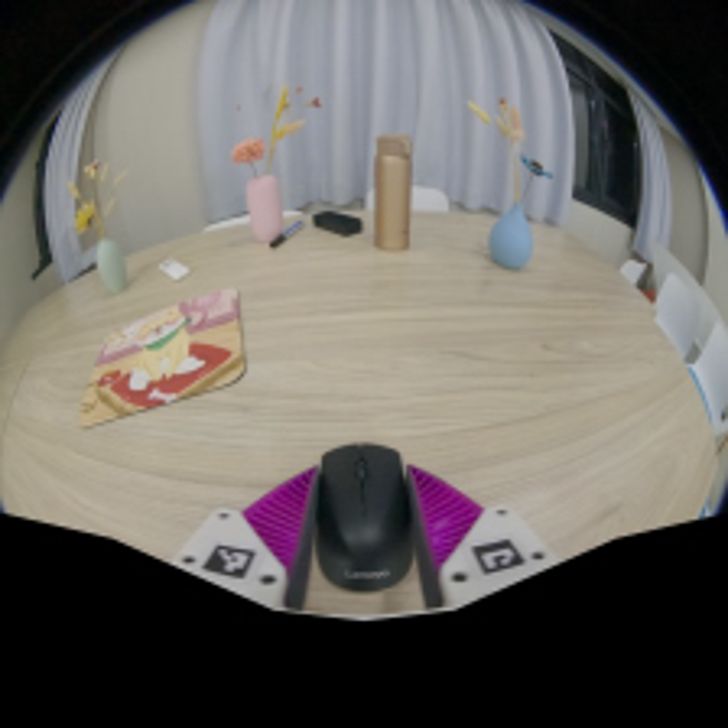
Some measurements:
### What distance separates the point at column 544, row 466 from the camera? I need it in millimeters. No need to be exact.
195 millimetres

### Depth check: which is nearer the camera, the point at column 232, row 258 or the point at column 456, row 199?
the point at column 232, row 258

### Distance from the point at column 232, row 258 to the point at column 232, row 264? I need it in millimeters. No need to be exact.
37 millimetres

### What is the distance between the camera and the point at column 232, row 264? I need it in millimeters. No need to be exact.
465 millimetres

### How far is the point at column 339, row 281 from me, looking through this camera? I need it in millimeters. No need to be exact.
404 millimetres

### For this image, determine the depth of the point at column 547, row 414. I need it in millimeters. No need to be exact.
234 millimetres

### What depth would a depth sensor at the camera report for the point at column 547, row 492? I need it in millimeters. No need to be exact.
178 millimetres

